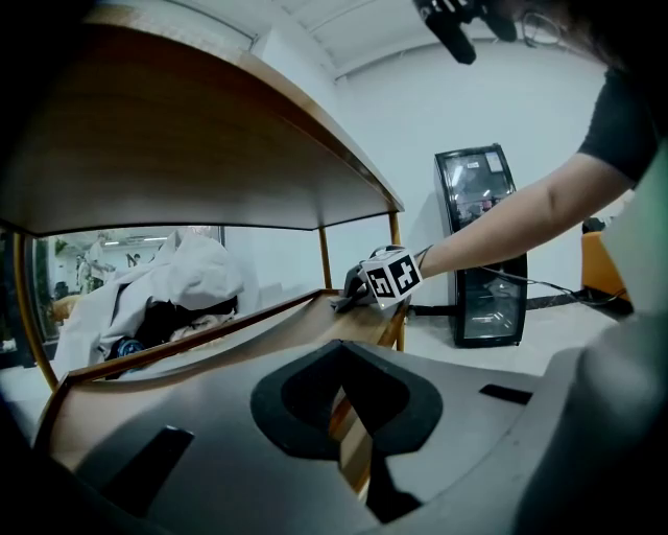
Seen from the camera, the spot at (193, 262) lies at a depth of 31.3 centimeters.
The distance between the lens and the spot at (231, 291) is 39.4 centimeters.
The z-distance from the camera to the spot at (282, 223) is 34.3 centimeters.
